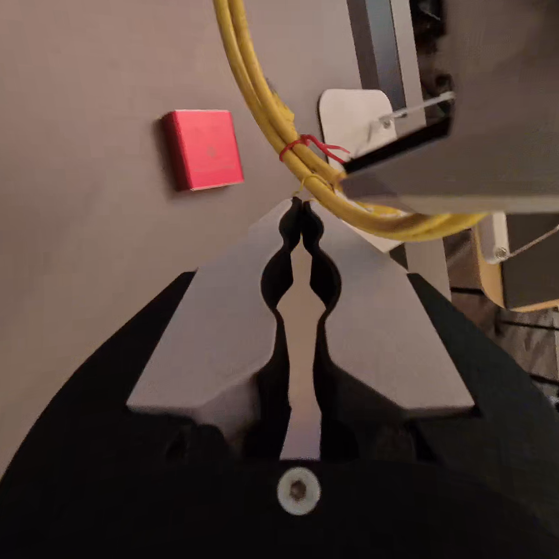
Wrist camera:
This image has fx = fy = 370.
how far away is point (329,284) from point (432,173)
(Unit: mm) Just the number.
46
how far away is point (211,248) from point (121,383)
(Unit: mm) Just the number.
272
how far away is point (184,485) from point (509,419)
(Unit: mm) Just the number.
53
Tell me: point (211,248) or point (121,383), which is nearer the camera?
point (121,383)
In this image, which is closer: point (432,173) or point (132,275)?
point (432,173)
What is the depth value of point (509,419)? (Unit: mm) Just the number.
63
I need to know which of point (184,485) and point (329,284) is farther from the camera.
point (329,284)
